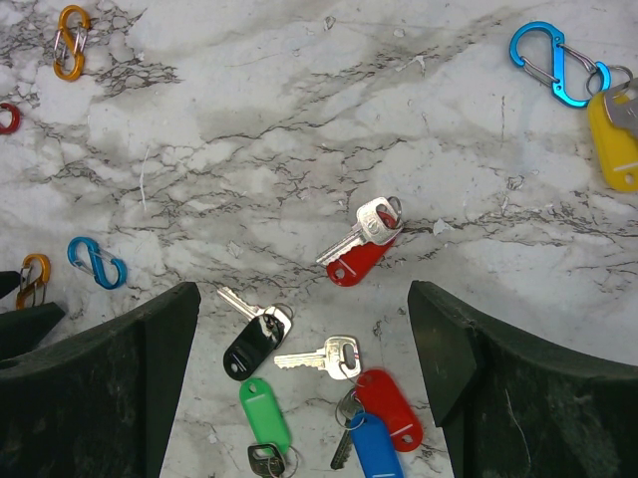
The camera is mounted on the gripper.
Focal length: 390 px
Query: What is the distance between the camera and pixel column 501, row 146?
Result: Approximately 0.200 m
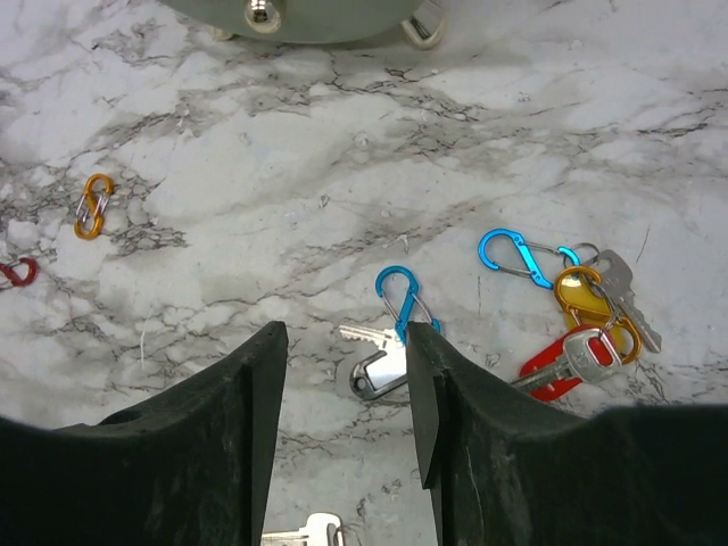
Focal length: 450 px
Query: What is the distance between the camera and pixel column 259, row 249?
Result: Approximately 0.288 m
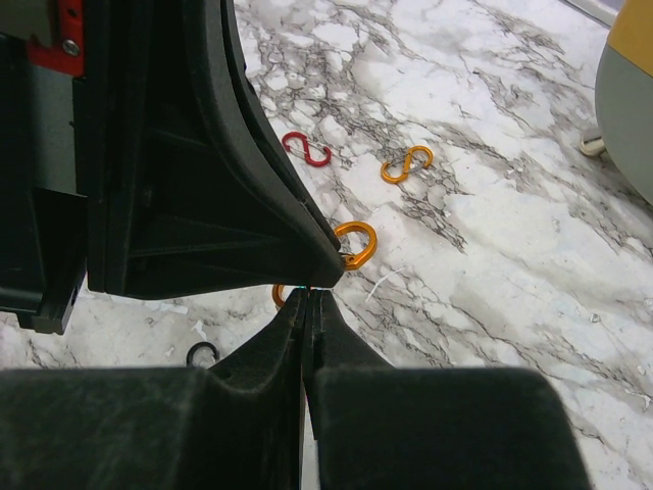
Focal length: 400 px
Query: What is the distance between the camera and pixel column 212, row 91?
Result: Approximately 0.078 m
